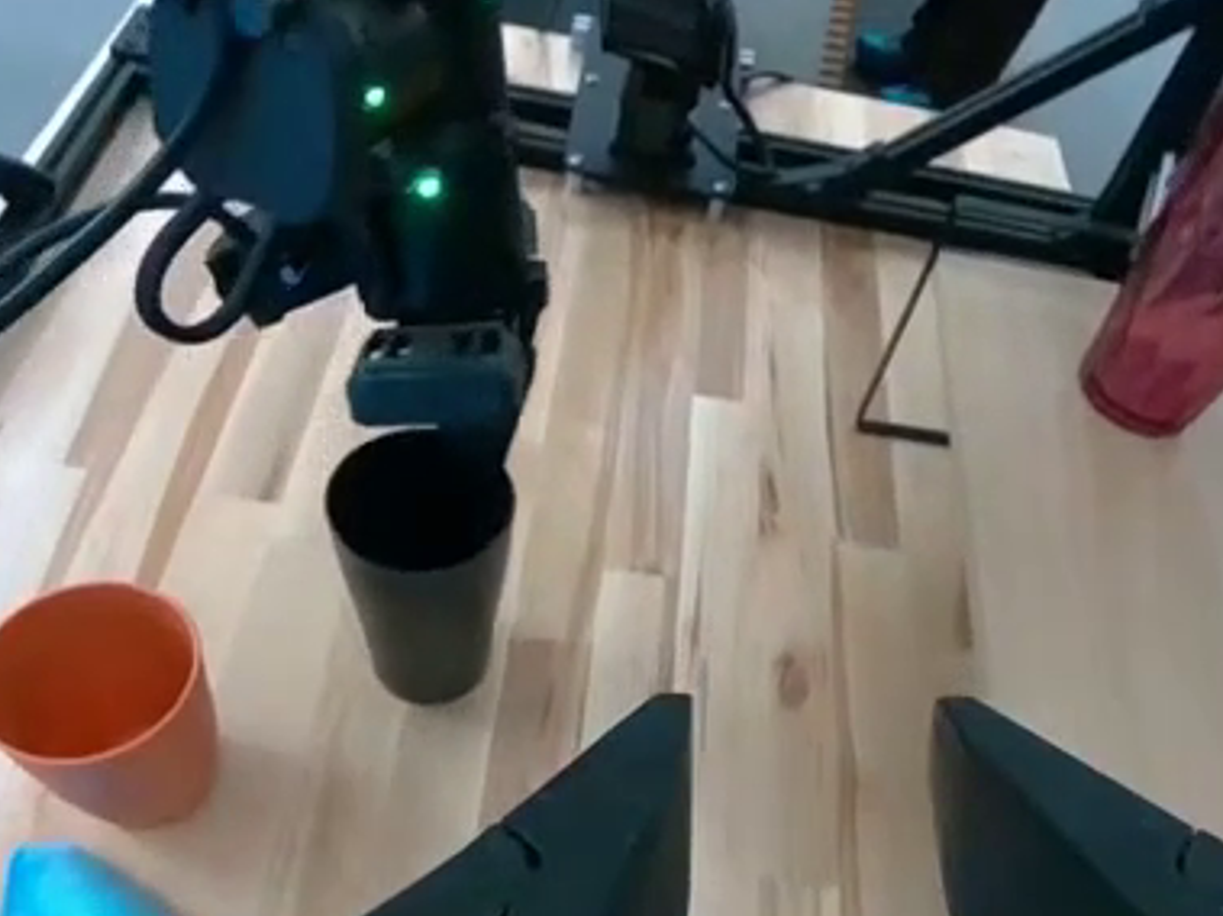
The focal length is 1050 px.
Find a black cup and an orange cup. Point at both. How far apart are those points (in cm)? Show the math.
Black cup: pixel (421, 498), depth: about 44.5 cm
Orange cup: pixel (91, 685), depth: about 44.1 cm
Offset across the image: about 16.1 cm
Depth offset = 44.5 - 44.1 = 0.4 cm
Distance = sqrt(offset across the image^2 + depth offset^2) = sqrt(16.1^2 + 0.4^2) = 16.1 cm
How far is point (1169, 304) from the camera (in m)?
0.464
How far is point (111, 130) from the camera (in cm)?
70.5
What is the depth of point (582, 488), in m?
0.618
